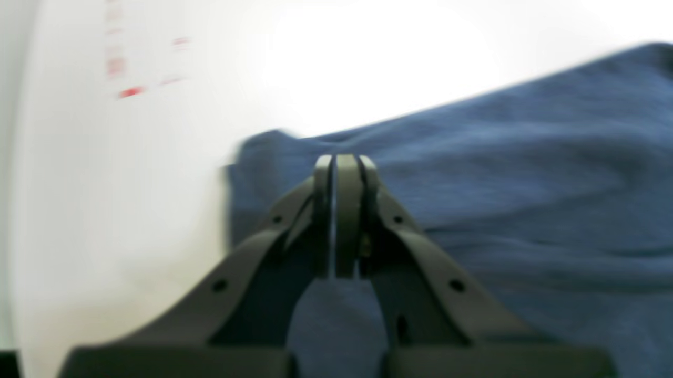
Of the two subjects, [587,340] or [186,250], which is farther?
[186,250]

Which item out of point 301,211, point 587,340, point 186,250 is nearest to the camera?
point 301,211

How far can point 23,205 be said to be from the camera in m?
0.29

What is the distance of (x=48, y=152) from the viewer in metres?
0.30

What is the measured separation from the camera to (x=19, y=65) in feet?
1.18

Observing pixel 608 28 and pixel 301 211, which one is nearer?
pixel 301 211

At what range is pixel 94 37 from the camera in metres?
0.32

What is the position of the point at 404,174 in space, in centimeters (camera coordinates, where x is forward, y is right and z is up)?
(18.2, 4.0, 1.1)

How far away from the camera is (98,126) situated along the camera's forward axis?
28.1 centimetres

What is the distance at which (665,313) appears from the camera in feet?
0.48

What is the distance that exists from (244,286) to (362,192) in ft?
0.17

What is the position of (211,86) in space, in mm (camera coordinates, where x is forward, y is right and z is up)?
(248, -113, 91)

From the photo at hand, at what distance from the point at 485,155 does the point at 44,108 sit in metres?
0.45

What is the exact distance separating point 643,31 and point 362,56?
0.555 ft

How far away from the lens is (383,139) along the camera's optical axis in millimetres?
191

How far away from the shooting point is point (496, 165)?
0.17 m

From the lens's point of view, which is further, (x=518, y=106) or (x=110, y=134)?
(x=110, y=134)

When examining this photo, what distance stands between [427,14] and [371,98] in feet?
0.24

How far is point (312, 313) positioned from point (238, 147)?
13.6 centimetres

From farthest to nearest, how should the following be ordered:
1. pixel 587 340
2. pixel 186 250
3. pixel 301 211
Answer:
1. pixel 186 250
2. pixel 587 340
3. pixel 301 211

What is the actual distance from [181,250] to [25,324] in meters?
0.18

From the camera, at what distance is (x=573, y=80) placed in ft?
0.56

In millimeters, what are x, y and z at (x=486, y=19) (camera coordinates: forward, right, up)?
(191, 97, 116)
